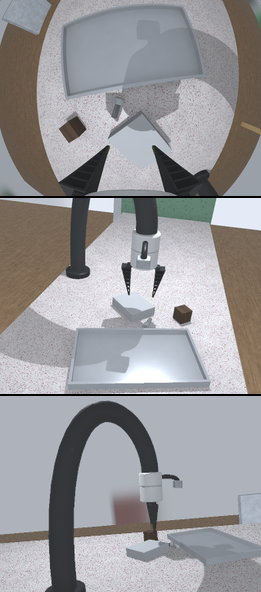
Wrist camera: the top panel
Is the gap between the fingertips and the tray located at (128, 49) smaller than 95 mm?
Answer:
Nope.
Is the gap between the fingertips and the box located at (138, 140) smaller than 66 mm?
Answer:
Yep.
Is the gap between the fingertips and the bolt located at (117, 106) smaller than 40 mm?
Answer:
Nope.
